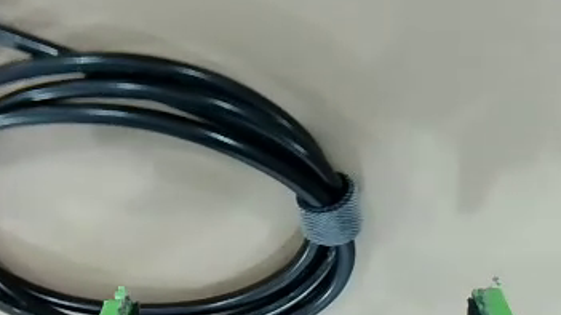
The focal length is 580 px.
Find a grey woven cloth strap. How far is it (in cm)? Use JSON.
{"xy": [330, 226], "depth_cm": 16.0}
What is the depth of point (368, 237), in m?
0.185
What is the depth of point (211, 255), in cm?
19.0
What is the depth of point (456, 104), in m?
0.166
